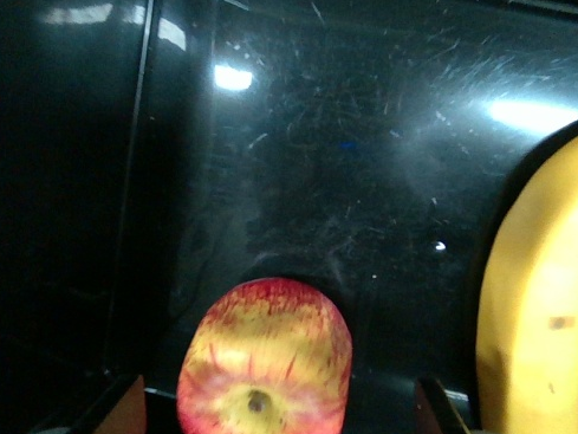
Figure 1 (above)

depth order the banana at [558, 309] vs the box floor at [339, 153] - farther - The box floor.
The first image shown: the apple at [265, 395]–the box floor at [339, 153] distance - 10.5 cm.
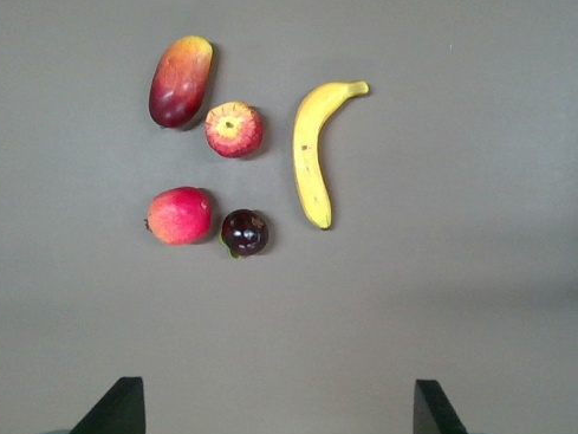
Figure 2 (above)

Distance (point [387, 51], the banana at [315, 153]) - 16.4 cm.
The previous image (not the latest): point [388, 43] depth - 19.2 cm.
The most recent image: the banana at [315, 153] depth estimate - 57.1 cm.
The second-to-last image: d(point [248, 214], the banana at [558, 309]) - 13.2 cm.
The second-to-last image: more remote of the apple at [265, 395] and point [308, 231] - Point [308, 231].
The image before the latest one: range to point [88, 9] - 17.1 cm.
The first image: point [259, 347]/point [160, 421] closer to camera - Point [259, 347].
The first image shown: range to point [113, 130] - 20.3 cm.
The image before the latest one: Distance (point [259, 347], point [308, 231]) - 7.0 cm.
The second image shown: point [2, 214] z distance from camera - 67.7 cm.
